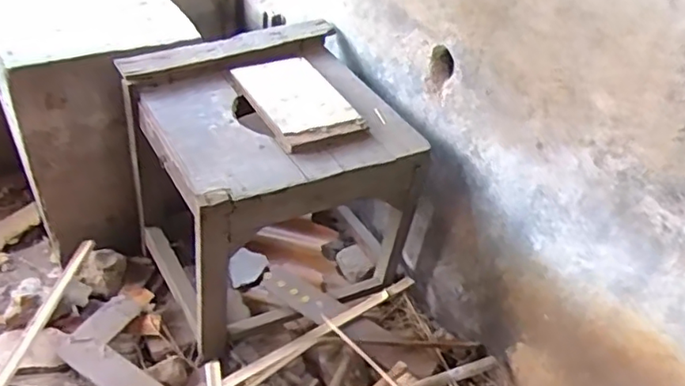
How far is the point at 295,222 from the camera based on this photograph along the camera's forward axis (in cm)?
141.1

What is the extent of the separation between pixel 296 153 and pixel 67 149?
1.559ft

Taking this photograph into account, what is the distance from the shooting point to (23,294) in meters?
1.181

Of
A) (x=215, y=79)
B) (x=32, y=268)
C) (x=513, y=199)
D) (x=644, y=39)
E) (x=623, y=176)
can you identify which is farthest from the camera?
(x=32, y=268)

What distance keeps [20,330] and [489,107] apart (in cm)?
93.0

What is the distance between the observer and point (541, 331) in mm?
1060

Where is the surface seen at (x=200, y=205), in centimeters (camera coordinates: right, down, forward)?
(-20.9, 1.8, 90.9)

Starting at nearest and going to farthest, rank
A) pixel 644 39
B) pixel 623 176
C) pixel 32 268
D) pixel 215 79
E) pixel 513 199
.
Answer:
pixel 644 39 → pixel 623 176 → pixel 513 199 → pixel 215 79 → pixel 32 268

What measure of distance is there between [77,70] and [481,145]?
69.6 cm

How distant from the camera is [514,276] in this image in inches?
42.31

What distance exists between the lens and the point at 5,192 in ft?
4.715

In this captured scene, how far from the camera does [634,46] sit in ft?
2.500

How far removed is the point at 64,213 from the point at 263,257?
434mm

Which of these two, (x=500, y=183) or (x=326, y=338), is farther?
(x=326, y=338)

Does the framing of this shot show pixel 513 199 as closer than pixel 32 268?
Yes

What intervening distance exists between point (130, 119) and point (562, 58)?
766 mm

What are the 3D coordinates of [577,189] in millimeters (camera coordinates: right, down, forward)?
(349, -5, 913)

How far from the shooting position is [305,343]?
1.143 meters

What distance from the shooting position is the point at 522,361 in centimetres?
111.5

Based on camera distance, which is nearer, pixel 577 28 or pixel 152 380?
pixel 577 28

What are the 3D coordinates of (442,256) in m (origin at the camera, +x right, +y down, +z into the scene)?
(0.204, 0.130, 1.256)

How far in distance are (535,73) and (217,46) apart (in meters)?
0.632

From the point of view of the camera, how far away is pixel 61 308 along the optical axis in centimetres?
118.6
